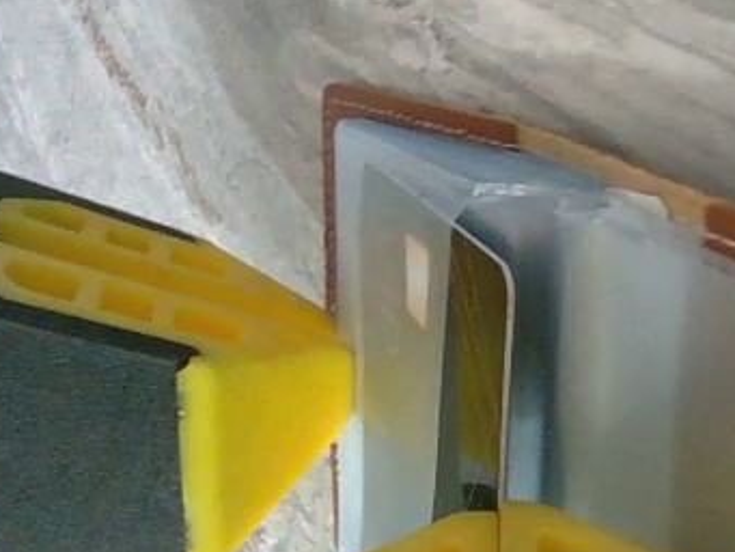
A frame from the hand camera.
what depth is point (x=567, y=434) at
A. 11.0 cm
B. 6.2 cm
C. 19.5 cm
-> A. 11.0 cm
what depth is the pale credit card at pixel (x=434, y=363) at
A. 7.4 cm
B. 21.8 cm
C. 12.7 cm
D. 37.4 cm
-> C. 12.7 cm
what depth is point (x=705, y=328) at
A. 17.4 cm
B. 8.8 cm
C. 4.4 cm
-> B. 8.8 cm
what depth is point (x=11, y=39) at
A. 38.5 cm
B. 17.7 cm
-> A. 38.5 cm
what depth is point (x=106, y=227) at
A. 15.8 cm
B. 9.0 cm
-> A. 15.8 cm
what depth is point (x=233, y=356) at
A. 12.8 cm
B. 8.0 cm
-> A. 12.8 cm
